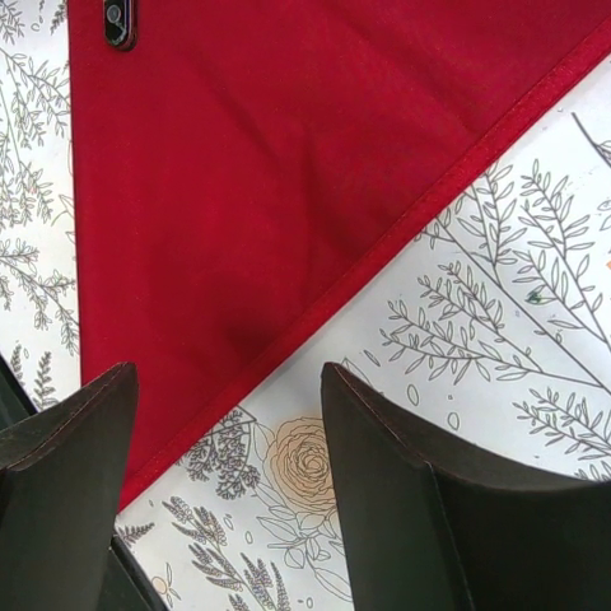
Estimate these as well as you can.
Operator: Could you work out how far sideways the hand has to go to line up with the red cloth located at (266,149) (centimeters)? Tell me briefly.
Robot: Maybe 1.4 centimeters to the right.
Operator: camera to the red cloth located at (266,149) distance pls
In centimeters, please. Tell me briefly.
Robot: I'd estimate 18.6 centimeters.
